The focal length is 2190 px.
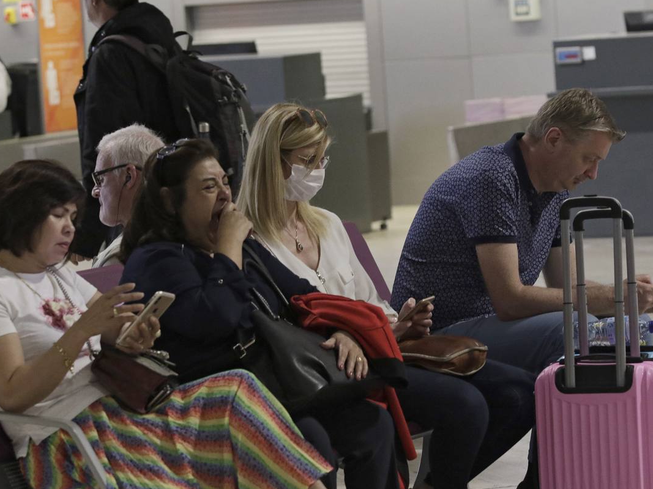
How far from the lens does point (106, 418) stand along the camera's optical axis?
15.4ft

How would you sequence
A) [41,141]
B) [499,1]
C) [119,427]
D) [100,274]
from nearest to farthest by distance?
[119,427], [100,274], [41,141], [499,1]

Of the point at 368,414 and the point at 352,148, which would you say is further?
the point at 352,148

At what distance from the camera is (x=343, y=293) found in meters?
6.02

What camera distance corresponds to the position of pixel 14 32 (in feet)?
86.5

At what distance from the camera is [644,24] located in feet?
52.3

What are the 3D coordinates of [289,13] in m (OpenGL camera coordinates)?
(-0.40, 2.45, -23.23)

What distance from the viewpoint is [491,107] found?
1893cm

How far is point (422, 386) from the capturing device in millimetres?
5457

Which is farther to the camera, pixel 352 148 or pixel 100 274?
pixel 352 148

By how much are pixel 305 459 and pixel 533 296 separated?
1.41 m

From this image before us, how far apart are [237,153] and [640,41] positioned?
28.6 feet

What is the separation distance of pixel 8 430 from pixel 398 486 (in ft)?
3.07

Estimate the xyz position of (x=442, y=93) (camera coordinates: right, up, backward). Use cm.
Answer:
(116, 152, -2193)

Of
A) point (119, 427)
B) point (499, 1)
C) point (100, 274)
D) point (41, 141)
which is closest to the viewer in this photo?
point (119, 427)

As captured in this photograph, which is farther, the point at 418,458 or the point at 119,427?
the point at 418,458

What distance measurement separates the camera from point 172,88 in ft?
23.4

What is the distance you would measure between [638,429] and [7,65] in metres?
19.4

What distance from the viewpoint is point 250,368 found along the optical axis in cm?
501

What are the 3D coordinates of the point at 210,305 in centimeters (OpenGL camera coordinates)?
(-26, -14, -490)

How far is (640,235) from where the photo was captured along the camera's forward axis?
1630 cm

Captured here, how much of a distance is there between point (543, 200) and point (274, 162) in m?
0.84

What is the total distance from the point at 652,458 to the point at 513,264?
0.92 meters
